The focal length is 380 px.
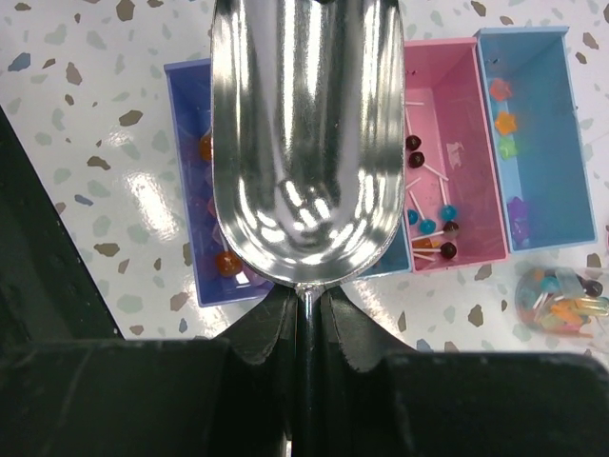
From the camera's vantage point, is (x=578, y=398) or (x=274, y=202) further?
(x=274, y=202)

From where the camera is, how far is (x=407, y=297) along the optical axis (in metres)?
0.333

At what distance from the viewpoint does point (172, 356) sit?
0.112 feet

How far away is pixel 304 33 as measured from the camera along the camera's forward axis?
0.110 metres

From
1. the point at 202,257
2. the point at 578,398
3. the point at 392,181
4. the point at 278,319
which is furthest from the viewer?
the point at 202,257

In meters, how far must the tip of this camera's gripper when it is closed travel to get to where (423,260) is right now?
0.202

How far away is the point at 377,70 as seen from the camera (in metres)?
0.115

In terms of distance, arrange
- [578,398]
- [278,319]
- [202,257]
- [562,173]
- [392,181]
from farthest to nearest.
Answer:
[562,173]
[202,257]
[392,181]
[278,319]
[578,398]

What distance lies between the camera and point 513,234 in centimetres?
34.0

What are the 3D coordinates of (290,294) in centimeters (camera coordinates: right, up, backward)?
(-0.7, -1.8, -11.4)

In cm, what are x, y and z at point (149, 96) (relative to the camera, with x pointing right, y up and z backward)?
(-14.1, 12.0, -32.4)

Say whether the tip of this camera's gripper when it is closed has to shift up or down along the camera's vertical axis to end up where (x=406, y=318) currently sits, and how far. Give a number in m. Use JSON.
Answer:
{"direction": "down", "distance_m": 0.057}

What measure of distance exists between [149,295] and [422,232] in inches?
9.43

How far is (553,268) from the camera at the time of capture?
329 millimetres

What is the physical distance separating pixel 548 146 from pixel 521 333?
0.168 meters

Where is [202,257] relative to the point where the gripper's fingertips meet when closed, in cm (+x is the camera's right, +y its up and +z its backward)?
(-7.6, 0.2, -11.3)

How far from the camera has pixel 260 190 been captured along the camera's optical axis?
0.112m

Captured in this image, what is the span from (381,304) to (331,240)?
232 mm

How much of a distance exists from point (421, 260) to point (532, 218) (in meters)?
0.111

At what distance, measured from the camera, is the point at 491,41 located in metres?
0.283

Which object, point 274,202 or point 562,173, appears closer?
point 274,202

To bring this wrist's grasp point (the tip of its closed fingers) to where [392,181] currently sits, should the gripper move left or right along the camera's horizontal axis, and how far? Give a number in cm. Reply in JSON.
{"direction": "right", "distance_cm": 2.6}

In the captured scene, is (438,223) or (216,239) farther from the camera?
(438,223)

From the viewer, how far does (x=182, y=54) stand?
32.9 cm

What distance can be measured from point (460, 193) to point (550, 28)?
137mm

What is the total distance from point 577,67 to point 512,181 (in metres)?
0.139

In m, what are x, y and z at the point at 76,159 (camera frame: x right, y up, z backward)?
(-0.200, 0.064, -0.315)
